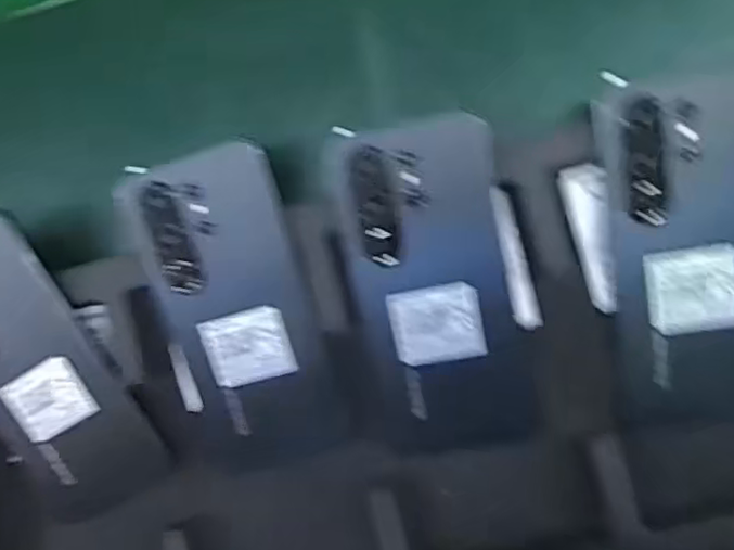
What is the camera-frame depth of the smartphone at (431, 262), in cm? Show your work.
Edge pixels: (403, 122), (464, 447)
True size across the view ≈ 16.7 cm
Apparent size = sqrt((464 - 403)^2 + (447 - 122)^2) = 331 px
Focal length ≈ 720 px
Depth = focal length * true size / apparent size = 720 * 16.7 / 331 = 36.3 cm
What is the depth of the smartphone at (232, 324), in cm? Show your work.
Edge pixels: (169, 162), (267, 464)
True size across the view ≈ 16.7 cm
Apparent size = sqrt((267 - 169)^2 + (464 - 162)^2) = 318 px
Depth = focal length * true size / apparent size = 720 * 16.7 / 318 = 37.8 cm
